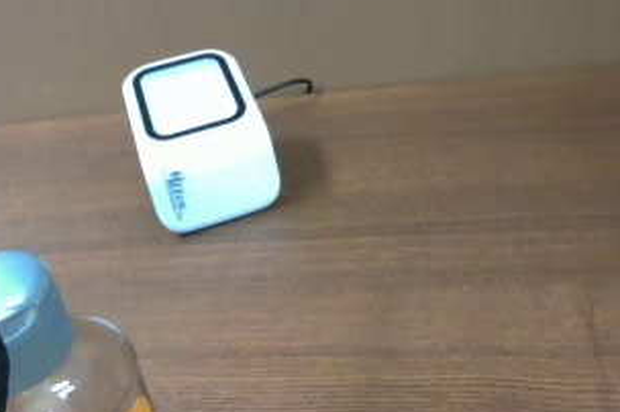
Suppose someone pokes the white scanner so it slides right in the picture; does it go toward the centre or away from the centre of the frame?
toward the centre
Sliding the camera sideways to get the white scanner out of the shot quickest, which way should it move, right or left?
right
